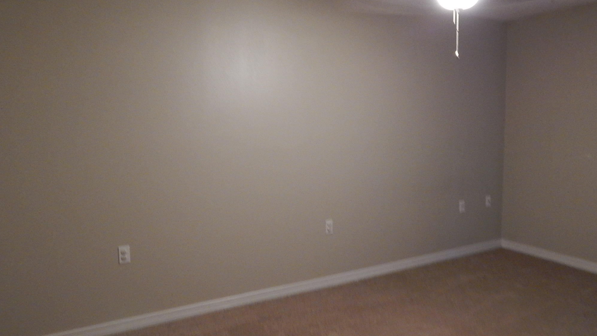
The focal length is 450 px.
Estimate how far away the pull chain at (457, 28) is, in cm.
237.2
